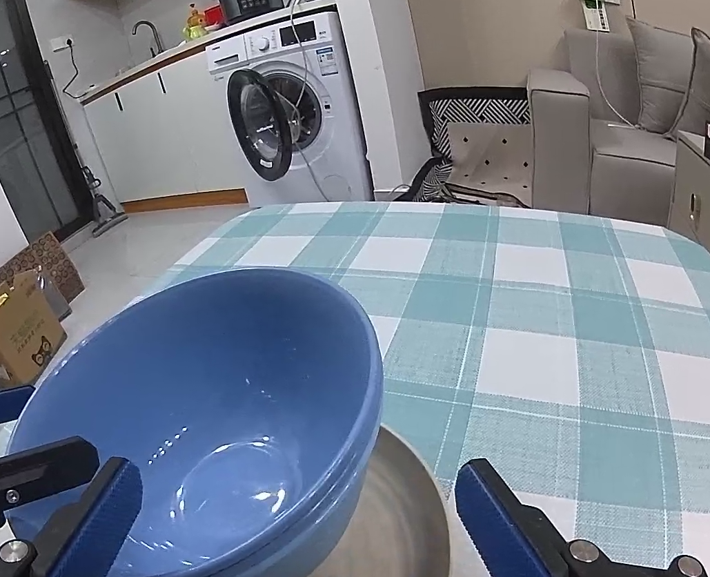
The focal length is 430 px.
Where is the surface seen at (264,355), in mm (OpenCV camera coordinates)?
(-46, 34, 211)

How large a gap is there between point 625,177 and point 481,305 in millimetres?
1041

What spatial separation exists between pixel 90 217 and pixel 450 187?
2.20m

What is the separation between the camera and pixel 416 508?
18.1 cm

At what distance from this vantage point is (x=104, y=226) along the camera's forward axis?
2.35 meters

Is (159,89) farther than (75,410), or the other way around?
(159,89)

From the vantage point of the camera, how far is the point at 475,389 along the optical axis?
0.28 metres

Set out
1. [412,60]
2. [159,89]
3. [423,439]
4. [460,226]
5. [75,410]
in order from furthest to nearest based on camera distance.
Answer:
[159,89]
[412,60]
[460,226]
[423,439]
[75,410]

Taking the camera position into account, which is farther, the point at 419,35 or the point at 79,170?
the point at 79,170

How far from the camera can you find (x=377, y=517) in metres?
0.19

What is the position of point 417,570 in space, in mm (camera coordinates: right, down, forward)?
(32, 124, 158)

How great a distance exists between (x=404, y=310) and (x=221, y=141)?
6.149 ft

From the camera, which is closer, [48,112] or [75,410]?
[75,410]

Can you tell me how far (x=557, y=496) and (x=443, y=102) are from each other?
197.8 cm

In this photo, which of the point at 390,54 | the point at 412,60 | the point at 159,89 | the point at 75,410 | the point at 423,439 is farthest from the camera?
the point at 159,89

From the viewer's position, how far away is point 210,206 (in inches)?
88.11

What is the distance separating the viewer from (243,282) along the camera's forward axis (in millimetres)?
213

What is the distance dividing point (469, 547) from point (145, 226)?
245.9cm

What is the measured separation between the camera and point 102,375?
0.19 metres

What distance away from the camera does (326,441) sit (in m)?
0.18

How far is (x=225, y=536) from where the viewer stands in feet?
0.55

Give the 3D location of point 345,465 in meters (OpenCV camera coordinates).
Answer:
(-0.002, 0.048, 0.109)

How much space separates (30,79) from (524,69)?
8.820ft
